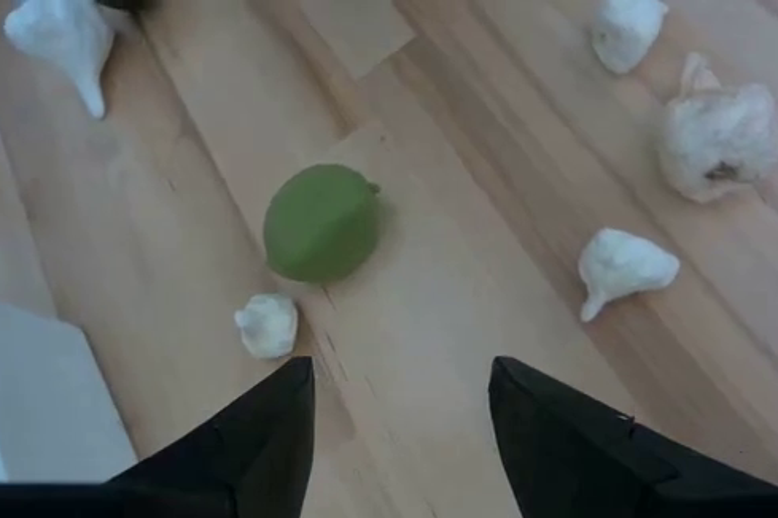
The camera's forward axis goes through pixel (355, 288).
Q: Hey, could you tell me where the small garlic bulb sits relative to the gripper camera? Give me x, y, z in m, with the axes defined as x right, y down, z forward.
A: [-0.044, 0.016, 0.247]
